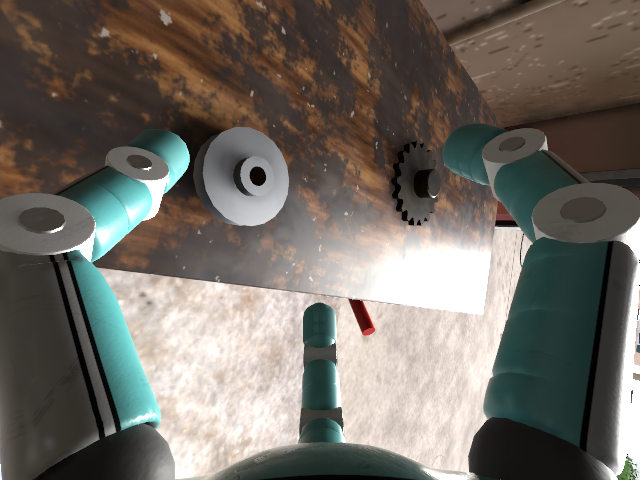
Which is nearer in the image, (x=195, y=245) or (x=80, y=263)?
(x=80, y=263)

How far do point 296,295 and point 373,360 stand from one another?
754 mm

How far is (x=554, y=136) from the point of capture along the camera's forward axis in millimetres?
894

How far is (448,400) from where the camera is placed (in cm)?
259.4

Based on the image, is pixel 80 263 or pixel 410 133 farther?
pixel 410 133

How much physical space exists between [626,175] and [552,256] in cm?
92.7

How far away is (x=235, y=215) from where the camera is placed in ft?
0.738

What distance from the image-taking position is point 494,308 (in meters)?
3.272

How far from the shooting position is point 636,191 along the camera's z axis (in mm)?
750

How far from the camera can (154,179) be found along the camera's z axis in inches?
3.53

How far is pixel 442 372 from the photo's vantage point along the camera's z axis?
248.3cm

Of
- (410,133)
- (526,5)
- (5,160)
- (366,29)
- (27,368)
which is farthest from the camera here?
(526,5)

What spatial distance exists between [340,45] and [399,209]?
0.192 metres

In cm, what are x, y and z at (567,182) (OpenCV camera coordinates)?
(5.7, -1.3, 7.2)

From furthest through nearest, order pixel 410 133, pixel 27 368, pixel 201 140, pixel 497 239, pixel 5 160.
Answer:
pixel 497 239
pixel 410 133
pixel 201 140
pixel 5 160
pixel 27 368

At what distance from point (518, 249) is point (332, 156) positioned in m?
4.192

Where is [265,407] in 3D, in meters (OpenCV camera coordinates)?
(-0.227, 0.699, 1.308)

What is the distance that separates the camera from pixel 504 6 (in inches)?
23.53

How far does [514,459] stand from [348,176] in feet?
0.991

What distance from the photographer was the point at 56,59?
6.52 inches

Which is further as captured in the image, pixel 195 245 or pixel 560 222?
pixel 195 245

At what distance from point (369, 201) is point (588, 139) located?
84.6 centimetres

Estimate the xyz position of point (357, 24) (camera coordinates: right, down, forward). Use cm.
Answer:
(3.9, -22.4, 32.6)
